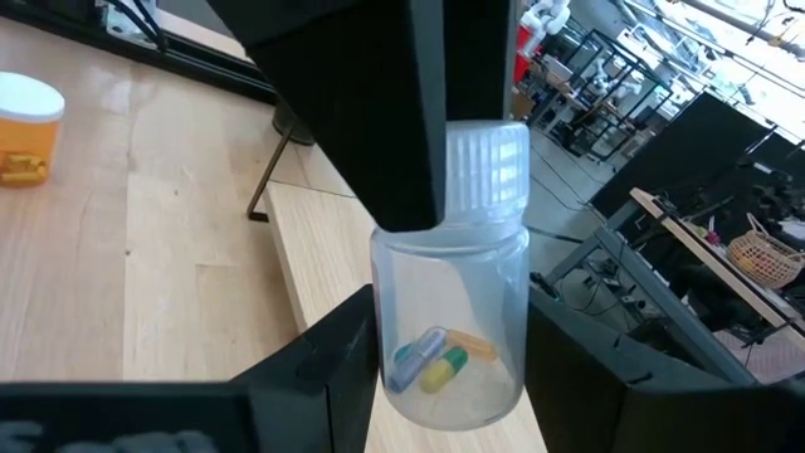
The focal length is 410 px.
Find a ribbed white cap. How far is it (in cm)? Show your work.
Location: (487, 144)
Edge pixels: (486, 121), (486, 222)
Apparent size = 222 - 121 = 101 px
True size ~ 2.0 cm
Distance = focal length * true size / apparent size = 410 * 2.0 / 101 = 8.1 cm
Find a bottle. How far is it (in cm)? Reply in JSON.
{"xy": [448, 269], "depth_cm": 7.9}
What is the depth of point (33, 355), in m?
0.222
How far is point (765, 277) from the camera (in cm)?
198.0
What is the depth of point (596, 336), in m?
0.073
